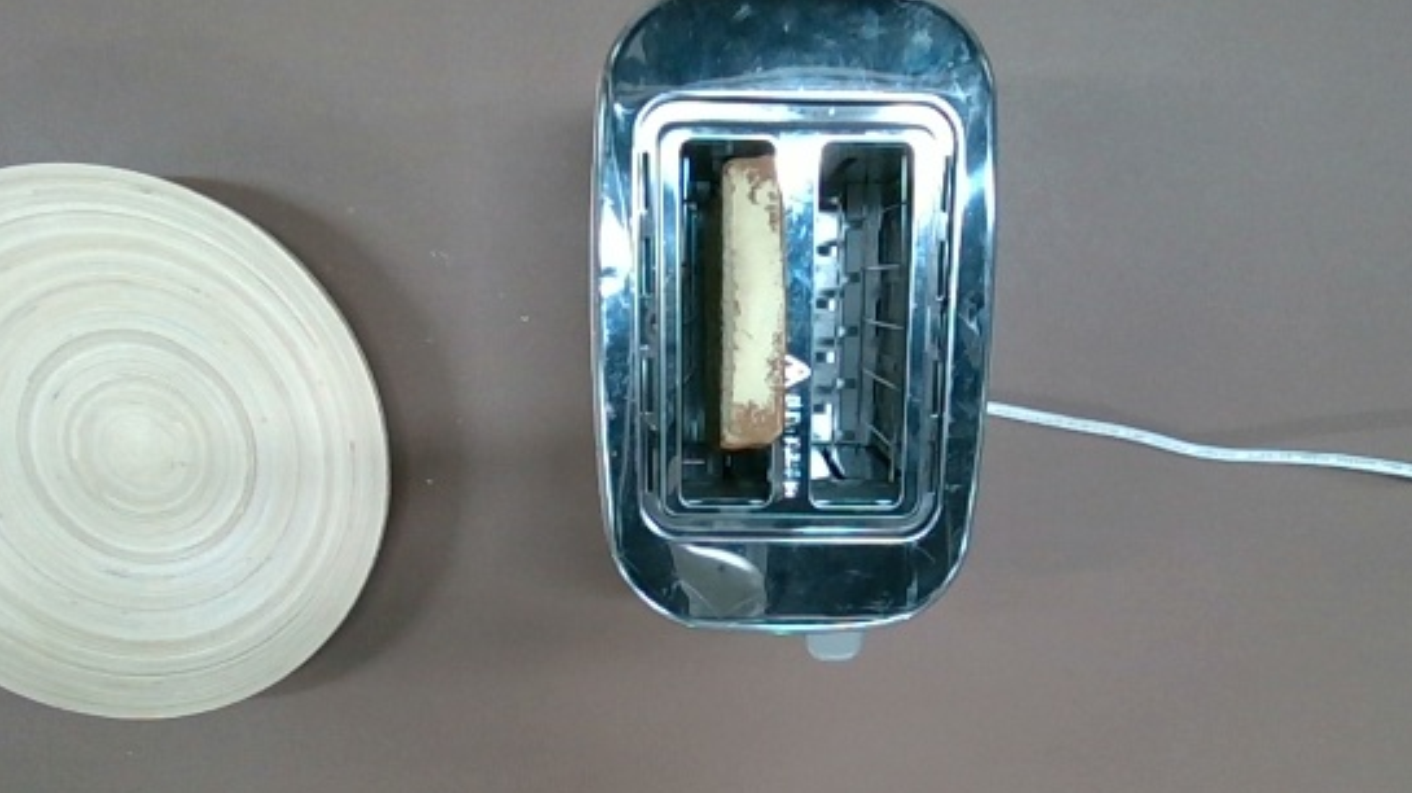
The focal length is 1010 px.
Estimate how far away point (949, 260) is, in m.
0.38
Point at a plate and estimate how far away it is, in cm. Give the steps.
Position in the image: (151, 449)
Endpoints: (150, 177), (150, 716)
Span in the image = 716 − 177 = 539 px
Real span ≈ 29.8 cm
Depth = focal length × real span / span in the image = 1010 × 29.8 / 539 = 55.8 cm
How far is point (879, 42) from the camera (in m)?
0.36
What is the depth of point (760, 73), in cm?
36.5
